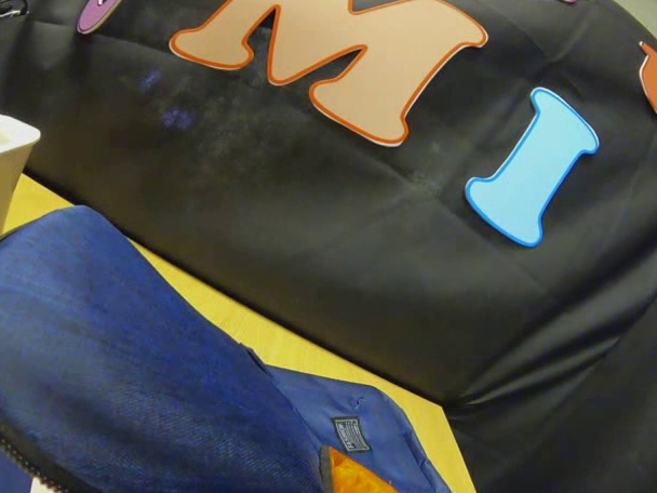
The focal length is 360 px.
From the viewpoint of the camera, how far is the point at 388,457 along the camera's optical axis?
24.5 centimetres

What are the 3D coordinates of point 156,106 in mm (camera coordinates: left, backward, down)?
(242, -419, -244)

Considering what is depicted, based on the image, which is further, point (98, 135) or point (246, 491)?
point (98, 135)

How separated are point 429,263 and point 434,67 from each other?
32.9 centimetres

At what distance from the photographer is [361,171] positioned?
1.519ft

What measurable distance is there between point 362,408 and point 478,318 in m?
0.312

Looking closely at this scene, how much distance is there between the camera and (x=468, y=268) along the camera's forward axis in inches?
19.85

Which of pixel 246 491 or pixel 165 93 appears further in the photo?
pixel 165 93

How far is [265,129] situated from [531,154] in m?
0.395

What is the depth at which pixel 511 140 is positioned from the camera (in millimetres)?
450

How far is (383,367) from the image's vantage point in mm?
547

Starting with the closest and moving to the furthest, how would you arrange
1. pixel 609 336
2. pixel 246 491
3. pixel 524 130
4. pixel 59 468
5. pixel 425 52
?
pixel 59 468
pixel 246 491
pixel 425 52
pixel 524 130
pixel 609 336

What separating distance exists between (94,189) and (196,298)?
0.273 meters

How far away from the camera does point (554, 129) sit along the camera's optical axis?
442mm

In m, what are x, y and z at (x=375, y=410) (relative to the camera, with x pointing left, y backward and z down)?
(-0.050, -0.311, 0.187)

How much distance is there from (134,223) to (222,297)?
0.639 feet

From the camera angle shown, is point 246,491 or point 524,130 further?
point 524,130

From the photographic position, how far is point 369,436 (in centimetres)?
26.9

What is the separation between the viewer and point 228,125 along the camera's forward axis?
0.435 meters

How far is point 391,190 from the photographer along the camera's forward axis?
18.58 inches

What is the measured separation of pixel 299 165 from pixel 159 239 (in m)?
0.244

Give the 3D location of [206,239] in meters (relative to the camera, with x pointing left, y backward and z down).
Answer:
(0.177, -0.483, -0.016)

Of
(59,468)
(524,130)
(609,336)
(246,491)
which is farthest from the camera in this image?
(609,336)
